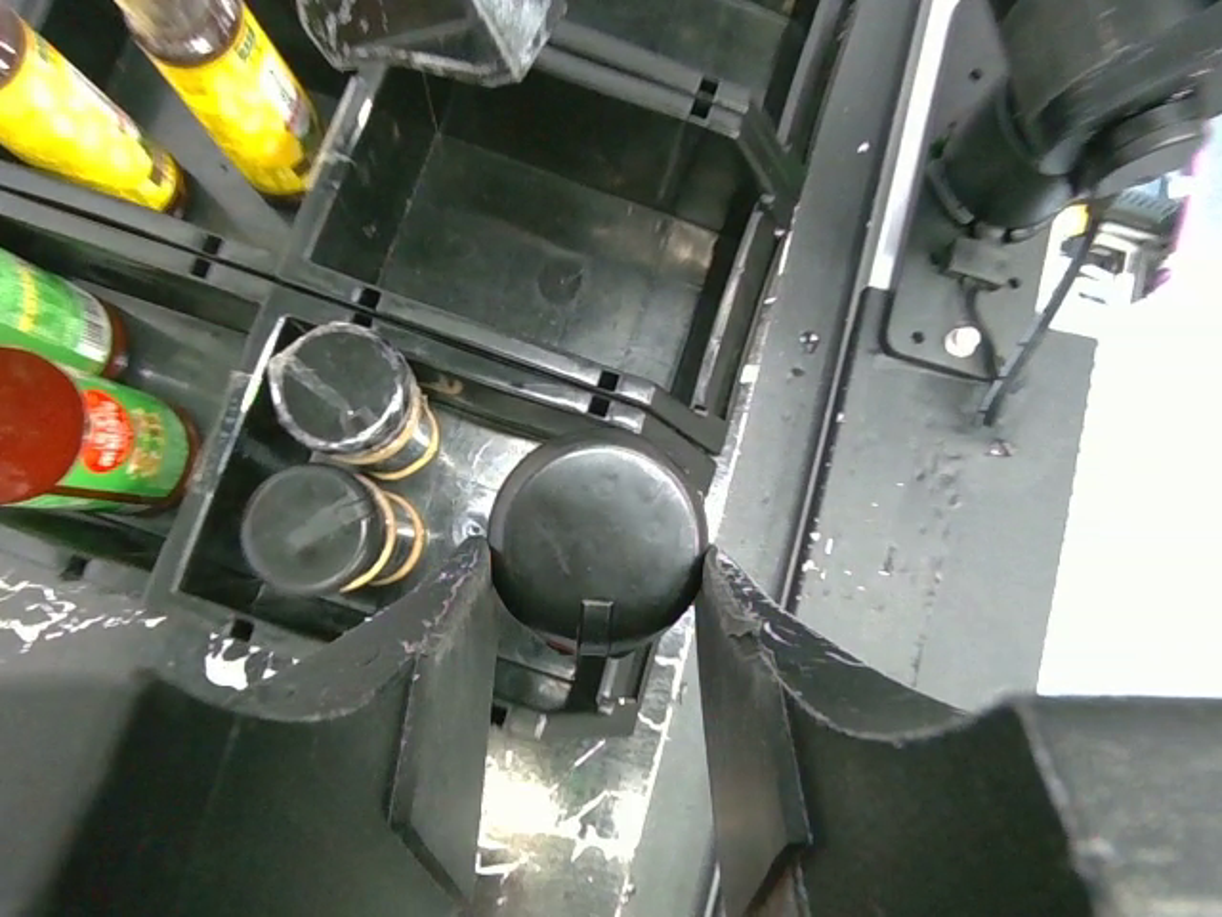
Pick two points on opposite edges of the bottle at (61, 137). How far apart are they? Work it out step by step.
Physical size ~ 3.6 cm
Opposite edges: (37, 164), (102, 94)
Size in the image = sqrt((102 - 37)**2 + (164 - 94)**2) = 96 px
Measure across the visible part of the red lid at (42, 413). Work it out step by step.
Physical size ~ 4.4 cm
Opposite edges: (42, 358), (42, 493)
Size in the image = 493 - 358 = 135 px
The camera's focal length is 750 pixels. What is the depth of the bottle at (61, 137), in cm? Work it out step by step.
Distance from the camera = focal length * physical size / size in the image = 750 * 3.6 / 96 = 28.1 cm
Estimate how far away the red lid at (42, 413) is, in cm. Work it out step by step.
Distance from the camera = focal length * physical size / size in the image = 750 * 4.4 / 135 = 24.4 cm
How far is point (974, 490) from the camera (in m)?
0.349
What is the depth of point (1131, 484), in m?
0.359
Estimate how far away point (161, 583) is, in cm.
24.5
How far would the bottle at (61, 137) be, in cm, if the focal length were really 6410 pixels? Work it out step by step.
Distance from the camera = focal length * physical size / size in the image = 6410 * 3.6 / 96 = 240.4 cm
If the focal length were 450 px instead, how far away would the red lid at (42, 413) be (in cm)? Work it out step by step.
Distance from the camera = focal length * physical size / size in the image = 450 * 4.4 / 135 = 14.7 cm
